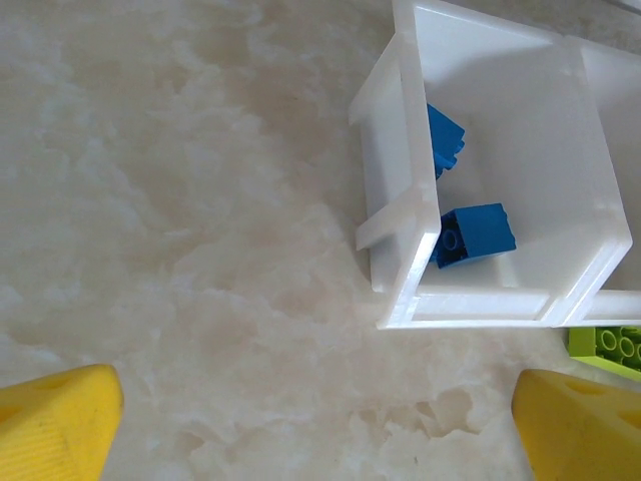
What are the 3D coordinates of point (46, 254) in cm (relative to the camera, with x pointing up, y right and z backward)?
(-0.5, -13.6, -19.8)

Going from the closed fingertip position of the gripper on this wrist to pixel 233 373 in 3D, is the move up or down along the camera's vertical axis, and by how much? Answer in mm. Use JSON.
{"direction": "down", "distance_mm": 34}

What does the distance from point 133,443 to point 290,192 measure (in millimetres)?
159

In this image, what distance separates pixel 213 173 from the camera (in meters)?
0.237

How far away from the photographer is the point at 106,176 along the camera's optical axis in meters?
0.218

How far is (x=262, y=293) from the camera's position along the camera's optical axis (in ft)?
0.739

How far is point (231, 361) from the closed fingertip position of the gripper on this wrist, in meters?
0.127

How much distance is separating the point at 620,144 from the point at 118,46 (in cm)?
38.6

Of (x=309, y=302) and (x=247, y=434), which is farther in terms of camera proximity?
(x=309, y=302)

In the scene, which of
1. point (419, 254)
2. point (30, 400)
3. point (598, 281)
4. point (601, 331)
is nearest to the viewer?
point (30, 400)

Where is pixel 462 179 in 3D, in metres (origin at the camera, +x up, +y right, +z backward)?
(0.047, 0.110, -0.291)

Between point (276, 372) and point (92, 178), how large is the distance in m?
0.147

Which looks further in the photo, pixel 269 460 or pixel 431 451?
pixel 431 451

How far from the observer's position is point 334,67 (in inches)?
11.34

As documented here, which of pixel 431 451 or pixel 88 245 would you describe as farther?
pixel 431 451

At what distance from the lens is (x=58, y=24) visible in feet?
0.768

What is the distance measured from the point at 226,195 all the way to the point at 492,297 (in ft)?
0.539

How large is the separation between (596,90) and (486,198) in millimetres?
118

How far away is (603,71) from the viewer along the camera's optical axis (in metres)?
0.275

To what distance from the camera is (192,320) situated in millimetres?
210

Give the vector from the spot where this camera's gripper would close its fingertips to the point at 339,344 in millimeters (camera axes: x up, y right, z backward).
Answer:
(-24, 14, -136)

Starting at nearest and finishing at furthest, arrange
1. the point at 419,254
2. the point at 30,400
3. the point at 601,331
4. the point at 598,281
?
the point at 30,400 → the point at 419,254 → the point at 598,281 → the point at 601,331

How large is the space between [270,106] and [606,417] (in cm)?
24.3

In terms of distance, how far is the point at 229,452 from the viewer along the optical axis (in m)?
0.197

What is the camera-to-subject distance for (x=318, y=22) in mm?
296

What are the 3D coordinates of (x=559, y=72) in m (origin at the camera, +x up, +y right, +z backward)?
(0.106, 0.153, -0.243)

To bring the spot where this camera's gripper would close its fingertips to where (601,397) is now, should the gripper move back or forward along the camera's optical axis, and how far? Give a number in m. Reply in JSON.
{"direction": "back", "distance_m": 0.018}
